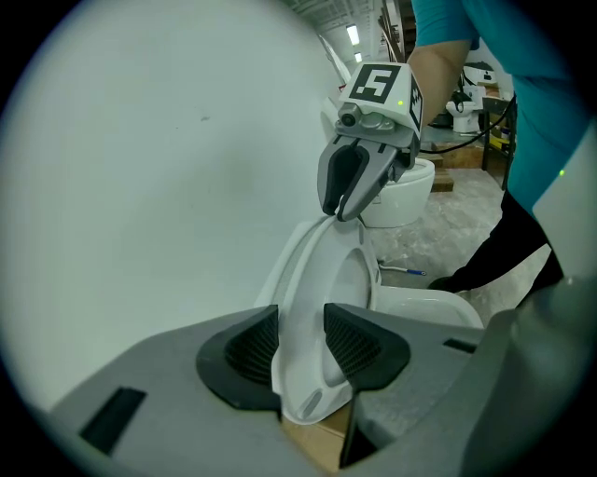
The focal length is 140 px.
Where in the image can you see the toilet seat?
(322,280)

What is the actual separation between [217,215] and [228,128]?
231 mm

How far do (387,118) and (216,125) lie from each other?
36.1 centimetres

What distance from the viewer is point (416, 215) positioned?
34.92 inches

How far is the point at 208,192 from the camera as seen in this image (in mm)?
264

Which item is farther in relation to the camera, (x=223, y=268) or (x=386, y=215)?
(x=386, y=215)

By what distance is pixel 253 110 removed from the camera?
0.34m

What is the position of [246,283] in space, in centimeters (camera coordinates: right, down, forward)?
(-14.0, 12.3, 34.6)

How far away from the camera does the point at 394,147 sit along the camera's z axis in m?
0.12

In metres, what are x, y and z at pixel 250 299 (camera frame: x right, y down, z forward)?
(-0.136, 0.172, 0.354)

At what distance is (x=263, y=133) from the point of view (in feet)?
1.24

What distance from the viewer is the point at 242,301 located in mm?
336

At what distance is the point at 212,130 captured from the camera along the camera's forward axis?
0.25 m

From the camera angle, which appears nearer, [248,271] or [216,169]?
[216,169]

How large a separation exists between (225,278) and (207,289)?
4.7 centimetres

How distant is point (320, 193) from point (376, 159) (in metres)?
0.08

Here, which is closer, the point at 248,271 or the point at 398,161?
the point at 398,161

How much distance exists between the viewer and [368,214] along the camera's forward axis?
1.01m
